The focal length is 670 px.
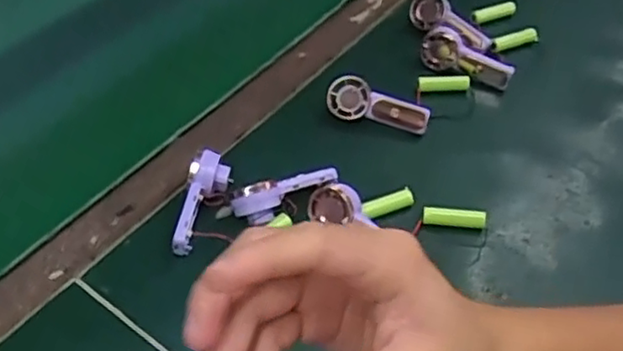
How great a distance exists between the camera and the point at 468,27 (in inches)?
27.52

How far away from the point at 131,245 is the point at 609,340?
1.151 ft

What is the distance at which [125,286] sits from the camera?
20.08 inches

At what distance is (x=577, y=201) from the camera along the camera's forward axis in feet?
1.924

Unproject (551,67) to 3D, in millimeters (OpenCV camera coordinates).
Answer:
(244, -110, 697)

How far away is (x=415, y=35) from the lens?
71.6 cm

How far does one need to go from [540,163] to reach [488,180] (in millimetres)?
65

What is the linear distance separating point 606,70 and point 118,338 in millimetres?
537

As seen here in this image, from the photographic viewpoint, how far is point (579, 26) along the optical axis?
0.720 meters

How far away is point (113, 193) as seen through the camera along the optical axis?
0.586m

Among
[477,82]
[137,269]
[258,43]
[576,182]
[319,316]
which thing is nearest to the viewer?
[319,316]

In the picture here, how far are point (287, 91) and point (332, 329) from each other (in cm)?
40.0

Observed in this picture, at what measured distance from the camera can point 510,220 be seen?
1.836ft

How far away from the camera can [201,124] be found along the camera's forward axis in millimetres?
631

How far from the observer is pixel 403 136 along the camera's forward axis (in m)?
0.623

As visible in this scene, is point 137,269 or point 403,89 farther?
point 403,89

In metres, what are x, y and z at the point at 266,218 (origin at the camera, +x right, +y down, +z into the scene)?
(-0.036, 0.035, 0.538)

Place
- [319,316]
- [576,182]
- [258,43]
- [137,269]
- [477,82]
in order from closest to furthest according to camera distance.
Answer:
[319,316], [137,269], [576,182], [477,82], [258,43]

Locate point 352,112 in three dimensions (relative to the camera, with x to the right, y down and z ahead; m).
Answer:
(0.038, -0.058, 0.622)

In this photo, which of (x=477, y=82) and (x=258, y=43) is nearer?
(x=477, y=82)

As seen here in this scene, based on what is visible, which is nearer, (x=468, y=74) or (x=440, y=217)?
(x=440, y=217)

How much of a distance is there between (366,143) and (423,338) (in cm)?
36.4

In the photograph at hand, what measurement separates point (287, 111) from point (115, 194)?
172 millimetres
